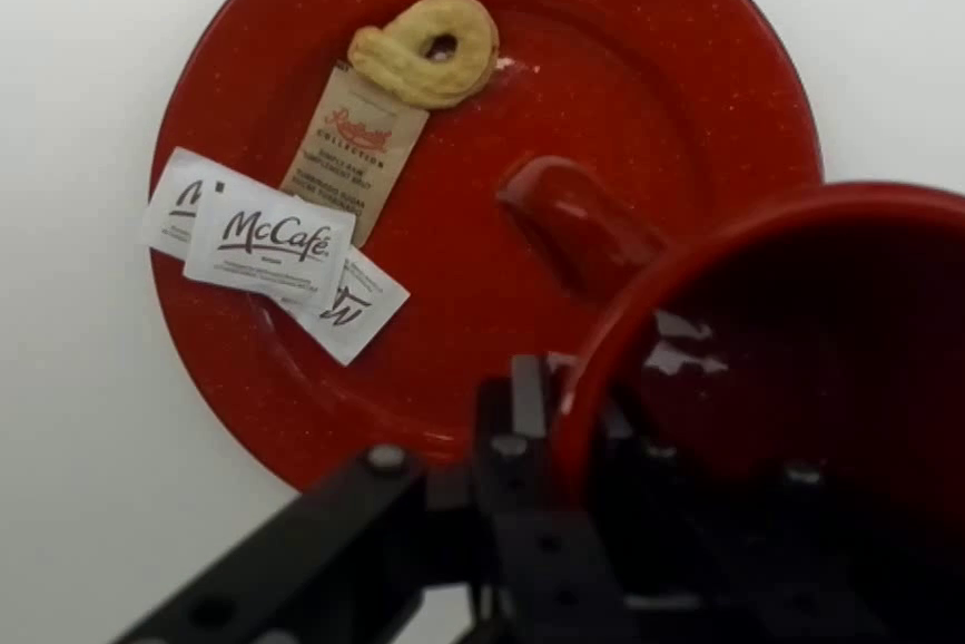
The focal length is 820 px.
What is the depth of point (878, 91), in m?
0.306
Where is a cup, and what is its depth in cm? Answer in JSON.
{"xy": [847, 369], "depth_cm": 17.7}
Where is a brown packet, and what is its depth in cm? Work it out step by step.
Position in the image: (358, 150)
Endpoints: (323, 205), (382, 90)
Size in pixels = √((382 - 323)² + (205 - 90)²) = 129 px
Physical size ≈ 5.3 cm
Depth = focal length · physical size / size in pixels = 820 · 5.3 / 129 = 33.7 cm
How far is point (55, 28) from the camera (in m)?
0.338
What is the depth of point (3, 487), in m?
0.404
